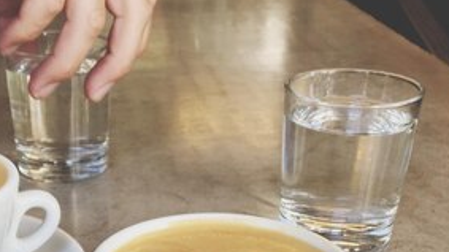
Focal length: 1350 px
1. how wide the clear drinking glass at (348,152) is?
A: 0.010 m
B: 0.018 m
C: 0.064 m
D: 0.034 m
C
